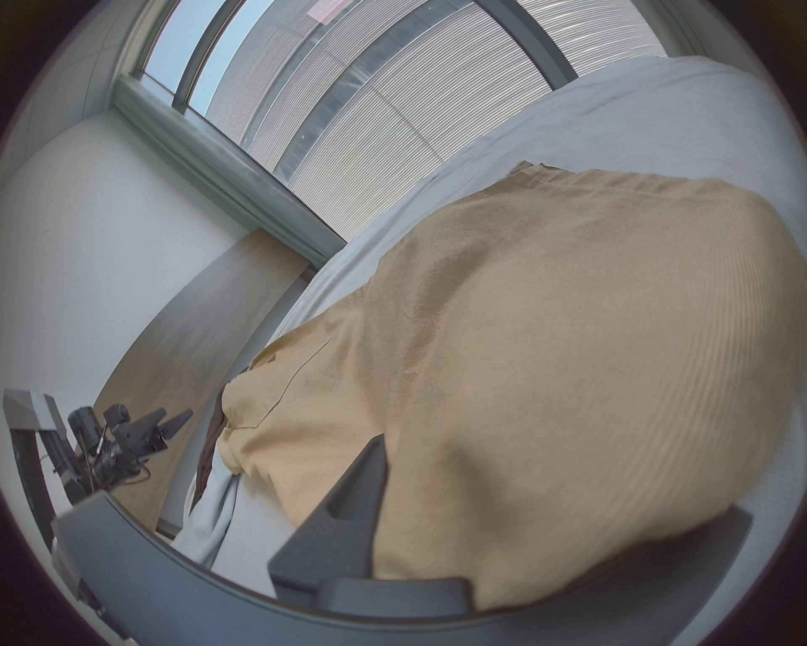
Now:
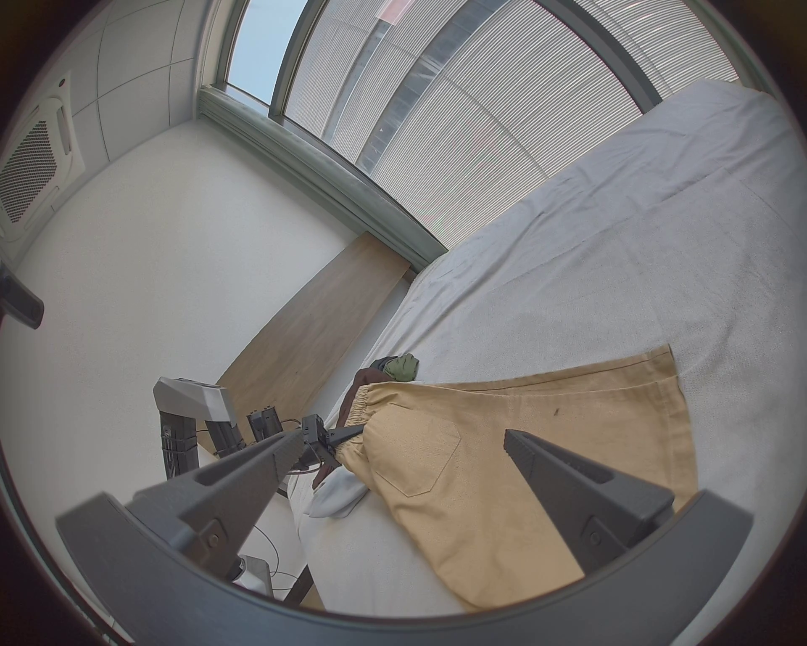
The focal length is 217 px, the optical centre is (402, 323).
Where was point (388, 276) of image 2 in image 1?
[282, 276]
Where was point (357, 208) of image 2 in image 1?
[248, 201]
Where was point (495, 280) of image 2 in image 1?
[374, 249]
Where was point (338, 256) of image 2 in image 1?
[225, 254]
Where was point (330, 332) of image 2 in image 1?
[209, 343]
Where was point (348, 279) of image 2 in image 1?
[233, 280]
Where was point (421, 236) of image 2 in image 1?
[318, 230]
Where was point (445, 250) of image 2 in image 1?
[345, 244]
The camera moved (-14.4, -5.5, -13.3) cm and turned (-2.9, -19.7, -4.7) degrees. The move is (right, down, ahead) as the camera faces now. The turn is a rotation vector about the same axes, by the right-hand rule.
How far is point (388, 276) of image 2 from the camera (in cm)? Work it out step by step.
In image 1: (282, 276)
Lens distortion: too large to triangulate
Depth by eye: about 135.8 cm
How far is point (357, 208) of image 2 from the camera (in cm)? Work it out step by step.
In image 1: (248, 201)
Lens distortion: too large to triangulate
Depth by eye: about 126.7 cm
